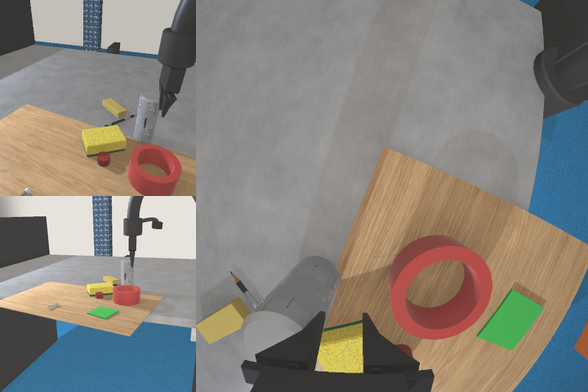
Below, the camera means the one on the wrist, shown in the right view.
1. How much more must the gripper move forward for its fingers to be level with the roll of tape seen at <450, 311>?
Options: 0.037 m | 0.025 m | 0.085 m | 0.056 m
0.085 m
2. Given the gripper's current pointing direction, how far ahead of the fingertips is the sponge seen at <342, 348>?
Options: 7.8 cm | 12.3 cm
7.8 cm
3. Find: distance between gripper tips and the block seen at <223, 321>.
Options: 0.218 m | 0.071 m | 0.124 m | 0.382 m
0.218 m
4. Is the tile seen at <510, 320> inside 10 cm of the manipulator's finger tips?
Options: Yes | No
No
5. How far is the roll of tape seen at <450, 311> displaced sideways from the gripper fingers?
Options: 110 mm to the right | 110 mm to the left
110 mm to the right
